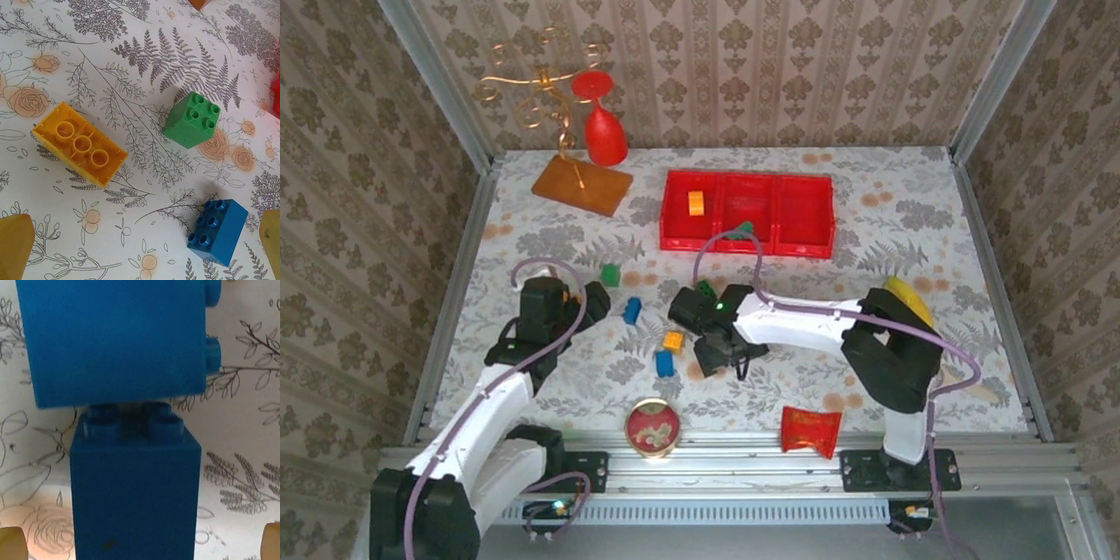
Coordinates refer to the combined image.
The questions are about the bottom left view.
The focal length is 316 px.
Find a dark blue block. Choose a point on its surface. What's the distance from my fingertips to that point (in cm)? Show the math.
Where the fingertips would meet: pixel (145, 541), depth ≈ 9.3 cm
Dark blue block: pixel (135, 510), depth ≈ 7.9 cm
Forward = object depth − fingertip depth = 7.9 − 9.3 = -1.4 cm
Right of the fingertips ≈ -0.3 cm
Down from the fingertips ≈ -1.3 cm
Total distance = √(forward² + right² + down²) = √((-1.4)² + (-0.3)² + (-1.3)²) = 1.9 cm
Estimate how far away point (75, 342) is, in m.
0.065
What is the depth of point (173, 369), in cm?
6.9
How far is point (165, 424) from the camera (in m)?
0.076
